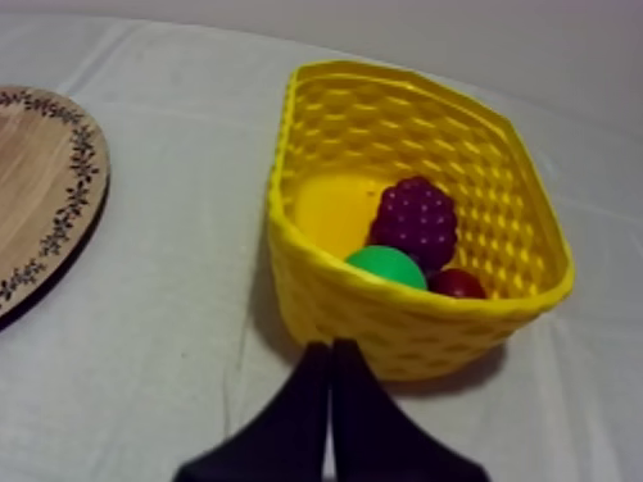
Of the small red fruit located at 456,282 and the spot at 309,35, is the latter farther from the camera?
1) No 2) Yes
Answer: 2) Yes
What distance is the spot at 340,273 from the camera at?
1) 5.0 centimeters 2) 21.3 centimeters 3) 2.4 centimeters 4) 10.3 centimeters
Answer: 2) 21.3 centimeters
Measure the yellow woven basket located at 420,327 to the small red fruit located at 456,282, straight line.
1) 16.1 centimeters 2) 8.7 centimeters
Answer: 2) 8.7 centimeters
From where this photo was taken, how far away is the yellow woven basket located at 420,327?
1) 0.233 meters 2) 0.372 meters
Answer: 1) 0.233 meters
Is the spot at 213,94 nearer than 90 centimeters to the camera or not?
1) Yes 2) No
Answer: 1) Yes
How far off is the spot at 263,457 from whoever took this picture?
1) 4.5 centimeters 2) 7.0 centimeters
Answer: 2) 7.0 centimeters
